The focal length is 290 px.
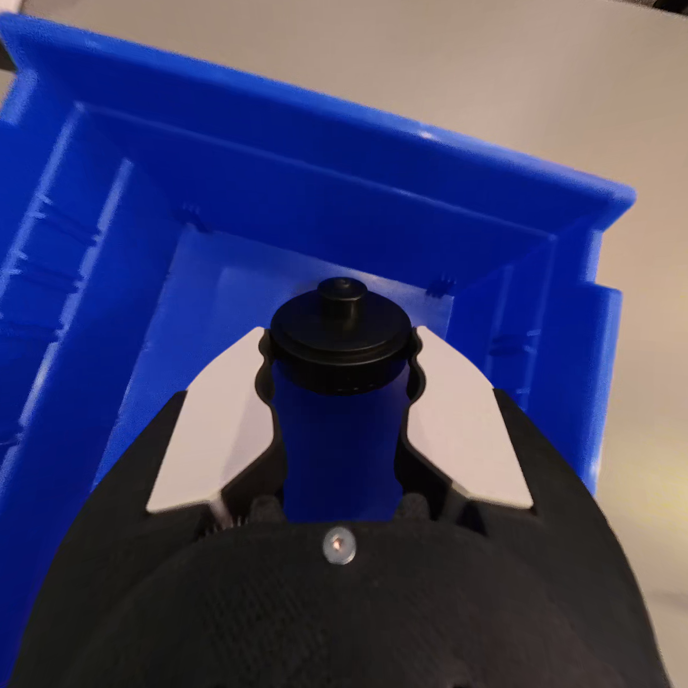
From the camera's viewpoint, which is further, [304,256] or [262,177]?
[304,256]

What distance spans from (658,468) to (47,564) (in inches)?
14.31

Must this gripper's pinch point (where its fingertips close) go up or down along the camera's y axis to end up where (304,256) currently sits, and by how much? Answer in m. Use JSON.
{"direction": "up", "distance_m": 0.051}

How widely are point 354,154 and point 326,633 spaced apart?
0.424 feet

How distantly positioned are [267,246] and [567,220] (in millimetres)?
157

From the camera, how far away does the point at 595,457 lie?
84 mm

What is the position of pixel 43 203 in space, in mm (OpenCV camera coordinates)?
(-116, -54, 111)

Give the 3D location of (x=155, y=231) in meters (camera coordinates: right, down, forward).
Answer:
(-0.108, -0.065, 0.166)

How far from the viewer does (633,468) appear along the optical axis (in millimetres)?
187

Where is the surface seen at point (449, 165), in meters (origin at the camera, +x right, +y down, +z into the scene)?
(0.037, -0.062, 0.100)

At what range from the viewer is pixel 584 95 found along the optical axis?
0.216 metres

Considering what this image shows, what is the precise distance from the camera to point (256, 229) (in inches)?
6.86

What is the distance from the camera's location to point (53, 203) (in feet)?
0.373

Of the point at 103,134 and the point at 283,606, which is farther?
the point at 103,134

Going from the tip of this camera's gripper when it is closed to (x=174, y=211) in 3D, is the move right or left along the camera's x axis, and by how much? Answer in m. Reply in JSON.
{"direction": "left", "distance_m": 0.101}

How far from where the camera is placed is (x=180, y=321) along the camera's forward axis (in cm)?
18.2

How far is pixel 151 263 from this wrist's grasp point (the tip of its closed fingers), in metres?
0.120

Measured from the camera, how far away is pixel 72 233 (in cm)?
12.4

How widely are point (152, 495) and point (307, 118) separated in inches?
4.64

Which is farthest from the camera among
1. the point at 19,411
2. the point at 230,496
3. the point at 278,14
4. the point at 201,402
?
the point at 278,14

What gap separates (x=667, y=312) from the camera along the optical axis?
0.200 metres

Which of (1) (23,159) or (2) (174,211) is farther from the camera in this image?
(2) (174,211)

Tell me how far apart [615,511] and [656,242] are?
0.187 meters

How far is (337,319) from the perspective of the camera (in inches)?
4.86

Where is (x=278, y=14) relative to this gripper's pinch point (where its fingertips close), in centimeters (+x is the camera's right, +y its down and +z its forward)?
(-4.7, -23.7, 6.7)

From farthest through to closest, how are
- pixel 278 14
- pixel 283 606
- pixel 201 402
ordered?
pixel 278 14 → pixel 201 402 → pixel 283 606

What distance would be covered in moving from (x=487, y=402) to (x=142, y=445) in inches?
3.73
